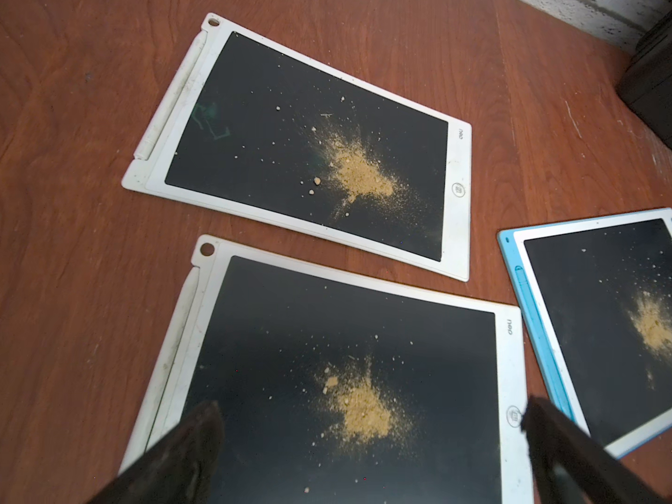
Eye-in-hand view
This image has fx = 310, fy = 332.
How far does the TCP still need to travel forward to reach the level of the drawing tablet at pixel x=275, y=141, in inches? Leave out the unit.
7.1
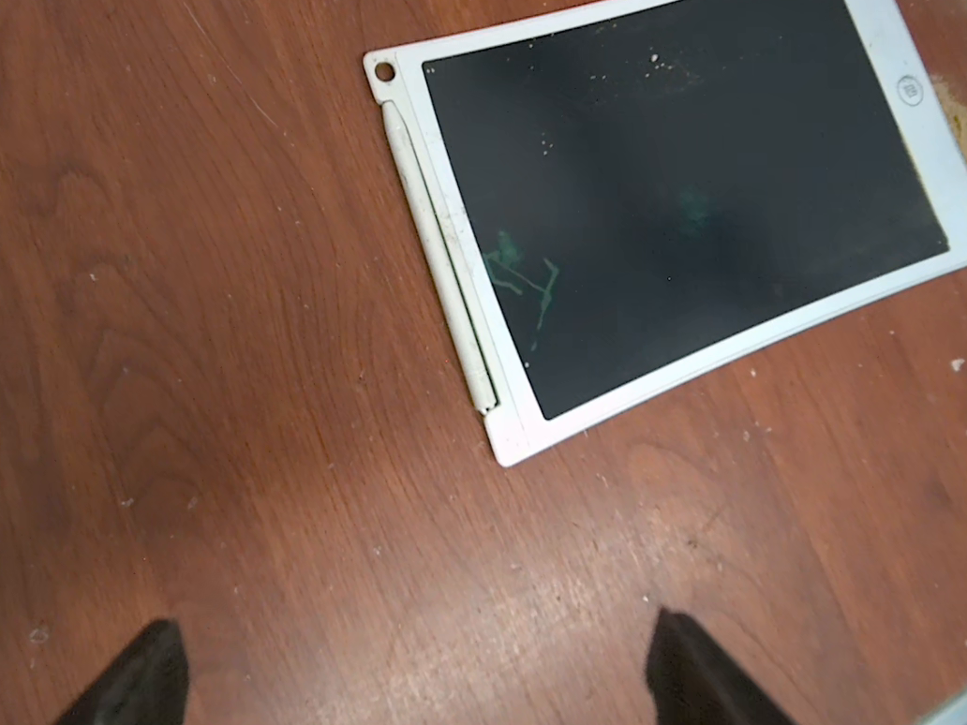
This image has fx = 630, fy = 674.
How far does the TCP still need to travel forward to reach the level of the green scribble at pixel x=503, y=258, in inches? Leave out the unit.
6.3
